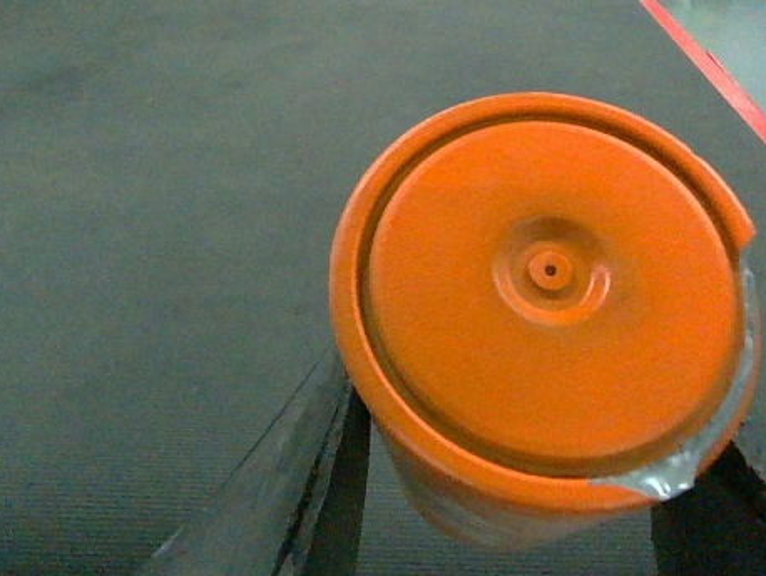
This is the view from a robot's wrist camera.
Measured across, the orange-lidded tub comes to 0.043 metres.
